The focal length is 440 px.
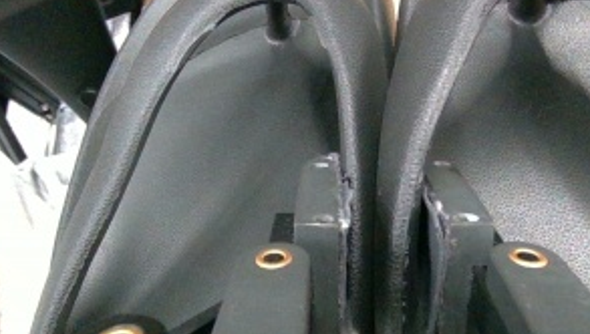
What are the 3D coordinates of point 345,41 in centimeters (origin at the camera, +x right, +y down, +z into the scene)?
(1.1, -2.8, 9.7)

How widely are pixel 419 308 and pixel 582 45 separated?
8.8 cm

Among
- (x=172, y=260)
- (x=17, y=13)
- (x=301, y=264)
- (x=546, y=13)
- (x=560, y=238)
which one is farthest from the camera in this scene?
(x=17, y=13)

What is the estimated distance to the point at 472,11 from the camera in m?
0.083

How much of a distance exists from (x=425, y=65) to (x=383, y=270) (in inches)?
1.65

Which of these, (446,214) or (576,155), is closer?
(446,214)

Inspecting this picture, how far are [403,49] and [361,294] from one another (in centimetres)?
5.2

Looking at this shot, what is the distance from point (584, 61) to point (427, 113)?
6.2cm

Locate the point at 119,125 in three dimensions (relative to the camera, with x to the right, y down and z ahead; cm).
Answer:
(-4.8, -1.1, 12.6)

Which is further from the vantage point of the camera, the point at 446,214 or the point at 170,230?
the point at 170,230

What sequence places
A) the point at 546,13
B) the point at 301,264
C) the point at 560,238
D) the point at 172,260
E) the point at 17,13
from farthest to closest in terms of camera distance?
1. the point at 17,13
2. the point at 172,260
3. the point at 546,13
4. the point at 560,238
5. the point at 301,264

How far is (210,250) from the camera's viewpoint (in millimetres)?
163

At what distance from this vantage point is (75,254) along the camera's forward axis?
5.23 inches

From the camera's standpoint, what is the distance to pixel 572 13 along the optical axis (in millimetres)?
116

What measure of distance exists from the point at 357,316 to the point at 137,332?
4.0 cm

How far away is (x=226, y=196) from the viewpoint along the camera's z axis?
167mm

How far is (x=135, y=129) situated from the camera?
0.125 m

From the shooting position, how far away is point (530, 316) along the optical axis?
55 mm

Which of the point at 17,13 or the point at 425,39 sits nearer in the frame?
the point at 425,39

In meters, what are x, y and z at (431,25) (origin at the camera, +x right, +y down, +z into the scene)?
(0.029, -0.030, 0.088)

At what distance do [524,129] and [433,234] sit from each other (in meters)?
0.051

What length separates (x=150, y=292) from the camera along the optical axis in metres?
0.167

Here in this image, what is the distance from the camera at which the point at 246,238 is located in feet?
0.507
